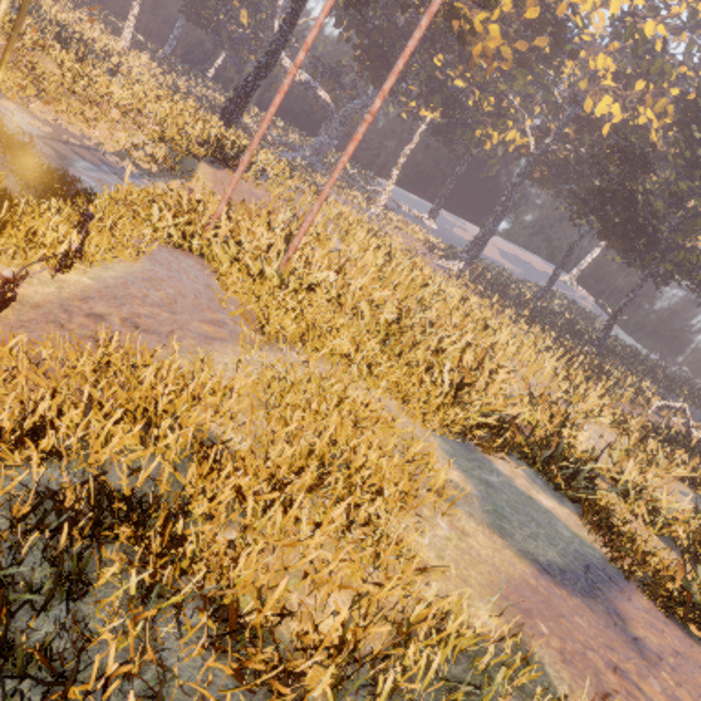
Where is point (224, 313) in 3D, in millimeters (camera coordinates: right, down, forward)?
(-2150, -582, 9990)

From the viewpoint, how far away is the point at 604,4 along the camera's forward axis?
150 ft

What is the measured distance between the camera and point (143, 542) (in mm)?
4217

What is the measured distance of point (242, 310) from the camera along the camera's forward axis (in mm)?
9871

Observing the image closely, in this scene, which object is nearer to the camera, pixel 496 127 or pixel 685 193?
pixel 685 193

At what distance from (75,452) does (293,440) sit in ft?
7.75

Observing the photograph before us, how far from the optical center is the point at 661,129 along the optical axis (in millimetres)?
48799

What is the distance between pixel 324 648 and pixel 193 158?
24.2 m

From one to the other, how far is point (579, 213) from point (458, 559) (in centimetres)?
4291

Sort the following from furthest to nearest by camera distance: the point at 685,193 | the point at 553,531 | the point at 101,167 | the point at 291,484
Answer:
1. the point at 685,193
2. the point at 101,167
3. the point at 553,531
4. the point at 291,484

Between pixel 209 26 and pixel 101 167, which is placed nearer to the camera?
pixel 101 167

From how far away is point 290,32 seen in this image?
35.4m

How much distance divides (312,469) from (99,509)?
1989 mm

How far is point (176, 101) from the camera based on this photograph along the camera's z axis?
3161cm

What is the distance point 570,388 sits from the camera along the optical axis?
23.1m

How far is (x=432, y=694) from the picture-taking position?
167 inches

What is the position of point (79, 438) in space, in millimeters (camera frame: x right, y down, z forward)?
(-2553, 846, 5450)

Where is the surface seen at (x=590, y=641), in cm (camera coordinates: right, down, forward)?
(273, 333, 648)

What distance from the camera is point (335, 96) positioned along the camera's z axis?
77.5m

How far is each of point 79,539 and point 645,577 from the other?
27.4ft

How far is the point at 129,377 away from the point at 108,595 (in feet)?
9.19

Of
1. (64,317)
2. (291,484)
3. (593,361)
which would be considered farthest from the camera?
(593,361)

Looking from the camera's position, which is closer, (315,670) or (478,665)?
(315,670)
